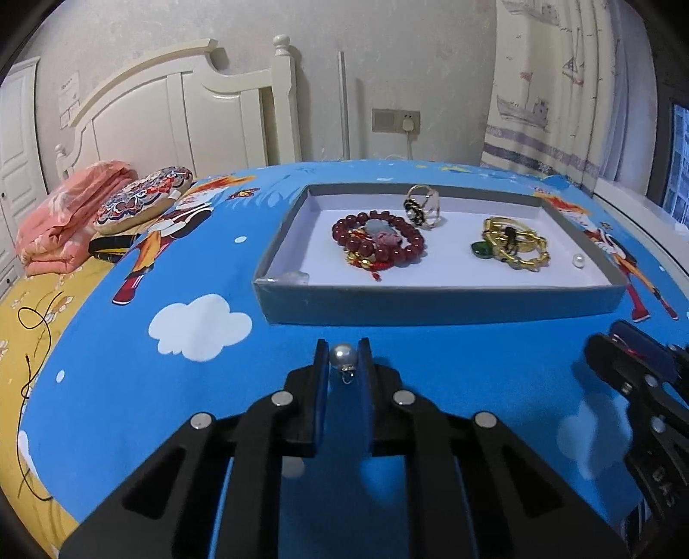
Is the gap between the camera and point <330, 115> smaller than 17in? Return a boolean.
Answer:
false
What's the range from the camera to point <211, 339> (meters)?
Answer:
0.15m
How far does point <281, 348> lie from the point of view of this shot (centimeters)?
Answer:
15cm
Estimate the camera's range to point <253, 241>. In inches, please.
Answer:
10in
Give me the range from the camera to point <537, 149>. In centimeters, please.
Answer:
53cm
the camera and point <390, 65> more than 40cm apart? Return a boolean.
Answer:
true
